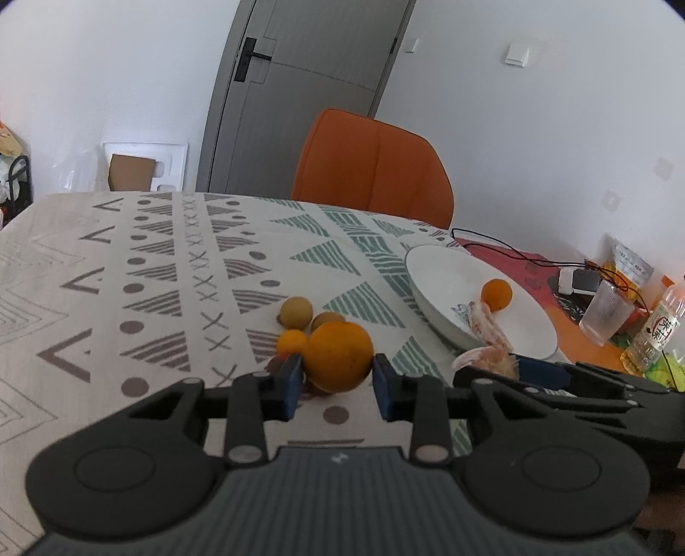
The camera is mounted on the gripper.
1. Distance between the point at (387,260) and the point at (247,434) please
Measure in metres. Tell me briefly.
Roughly 0.352 meters in a straight line.
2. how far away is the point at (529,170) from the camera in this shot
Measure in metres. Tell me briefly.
0.844 meters or so.
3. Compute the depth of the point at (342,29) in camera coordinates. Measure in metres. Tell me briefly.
That's 1.236 meters.
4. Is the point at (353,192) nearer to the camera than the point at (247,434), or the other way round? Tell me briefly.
Should be the point at (247,434).
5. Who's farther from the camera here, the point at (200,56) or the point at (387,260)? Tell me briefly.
The point at (200,56), I'd say.
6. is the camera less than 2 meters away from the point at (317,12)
Yes
